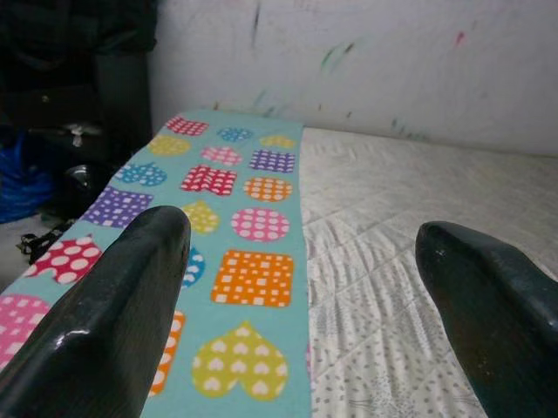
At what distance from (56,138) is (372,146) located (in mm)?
1048

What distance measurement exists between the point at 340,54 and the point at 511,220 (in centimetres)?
80.5

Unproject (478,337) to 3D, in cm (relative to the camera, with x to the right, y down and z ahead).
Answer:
(4.1, 2.7, 7.5)

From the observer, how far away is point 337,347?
0.53 meters

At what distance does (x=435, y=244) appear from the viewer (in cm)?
9.0

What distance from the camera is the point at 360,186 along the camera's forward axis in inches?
39.52

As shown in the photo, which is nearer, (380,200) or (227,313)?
(227,313)

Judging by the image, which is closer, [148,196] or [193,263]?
[193,263]

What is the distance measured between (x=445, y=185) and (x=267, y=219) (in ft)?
2.00

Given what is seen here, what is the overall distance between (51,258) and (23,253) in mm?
662

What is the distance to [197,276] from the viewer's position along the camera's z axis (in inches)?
24.61

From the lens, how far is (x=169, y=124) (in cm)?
117.8

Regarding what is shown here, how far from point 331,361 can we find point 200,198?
0.49m

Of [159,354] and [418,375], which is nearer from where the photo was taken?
[159,354]

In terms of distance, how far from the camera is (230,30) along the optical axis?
1271mm

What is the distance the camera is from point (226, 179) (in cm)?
93.1

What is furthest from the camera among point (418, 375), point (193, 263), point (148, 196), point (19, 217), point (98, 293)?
point (19, 217)

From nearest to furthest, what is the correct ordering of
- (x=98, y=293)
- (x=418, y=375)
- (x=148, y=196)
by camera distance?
(x=98, y=293) → (x=418, y=375) → (x=148, y=196)

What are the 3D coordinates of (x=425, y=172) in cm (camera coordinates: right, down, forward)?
(46.1, -11.7, 115.5)

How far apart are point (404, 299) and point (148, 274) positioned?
0.63m

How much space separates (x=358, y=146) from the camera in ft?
4.23

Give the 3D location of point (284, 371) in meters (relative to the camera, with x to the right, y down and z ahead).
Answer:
(0.003, 0.220, 0.483)

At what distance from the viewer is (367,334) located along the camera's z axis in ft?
1.83
